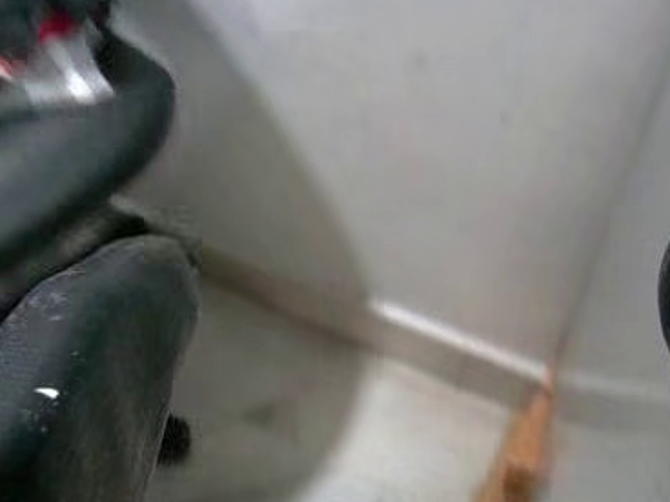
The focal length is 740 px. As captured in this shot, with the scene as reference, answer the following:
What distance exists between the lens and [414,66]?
2.314 feet

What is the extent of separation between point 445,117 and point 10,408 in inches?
27.35

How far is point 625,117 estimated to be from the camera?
631 mm

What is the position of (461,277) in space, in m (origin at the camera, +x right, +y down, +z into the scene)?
(0.146, 0.031, 0.844)

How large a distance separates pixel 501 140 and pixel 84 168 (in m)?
0.382

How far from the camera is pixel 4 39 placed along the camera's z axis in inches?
22.00

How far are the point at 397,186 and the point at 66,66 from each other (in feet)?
1.196

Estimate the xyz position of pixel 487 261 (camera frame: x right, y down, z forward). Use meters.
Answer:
(0.169, 0.011, 0.814)

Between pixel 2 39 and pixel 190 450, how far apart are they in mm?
526

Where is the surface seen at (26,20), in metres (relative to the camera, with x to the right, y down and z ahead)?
(-0.231, -0.173, 0.564)

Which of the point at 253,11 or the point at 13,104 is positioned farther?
the point at 253,11

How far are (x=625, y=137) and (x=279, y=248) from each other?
1.526 ft

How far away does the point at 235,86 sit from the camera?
2.708 feet

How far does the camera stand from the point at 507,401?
36.25 inches

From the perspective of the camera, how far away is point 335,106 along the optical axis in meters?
0.781

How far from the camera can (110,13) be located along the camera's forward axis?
62.7cm

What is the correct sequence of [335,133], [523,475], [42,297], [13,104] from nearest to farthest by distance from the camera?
1. [42,297]
2. [13,104]
3. [523,475]
4. [335,133]

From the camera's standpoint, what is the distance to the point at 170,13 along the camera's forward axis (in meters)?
0.802

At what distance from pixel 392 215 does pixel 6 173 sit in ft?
1.368

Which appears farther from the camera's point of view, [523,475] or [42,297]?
[523,475]

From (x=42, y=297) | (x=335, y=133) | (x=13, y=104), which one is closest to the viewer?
(x=42, y=297)

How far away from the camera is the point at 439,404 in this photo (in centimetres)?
93.4

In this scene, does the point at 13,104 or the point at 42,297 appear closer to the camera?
the point at 42,297
